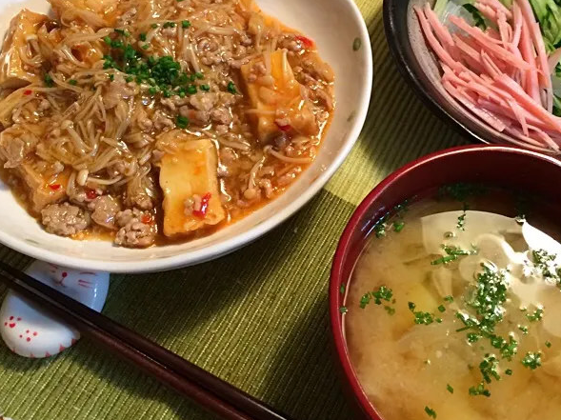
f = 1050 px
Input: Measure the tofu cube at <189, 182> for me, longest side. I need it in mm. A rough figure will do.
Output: 41
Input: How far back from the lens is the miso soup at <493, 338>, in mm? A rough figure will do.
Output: 383
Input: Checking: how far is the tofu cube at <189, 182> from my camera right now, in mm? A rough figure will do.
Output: 428
